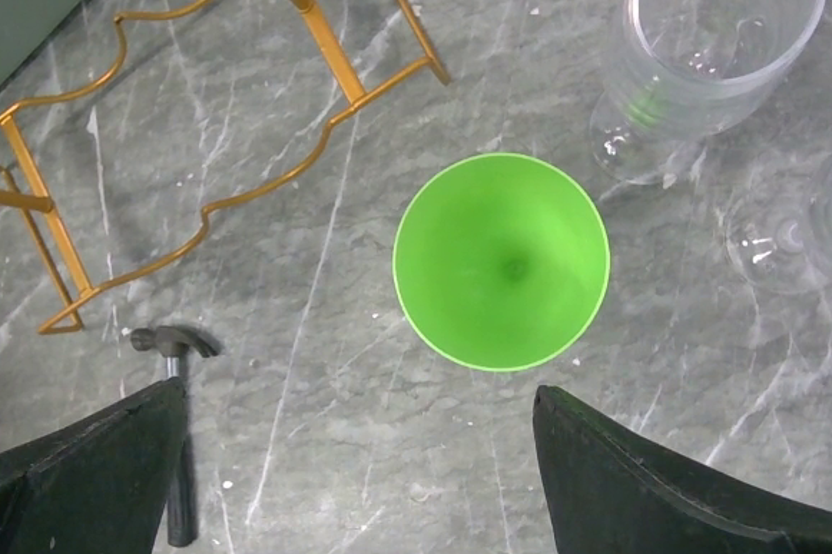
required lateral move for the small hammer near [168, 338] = left
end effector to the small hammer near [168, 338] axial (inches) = 7.8
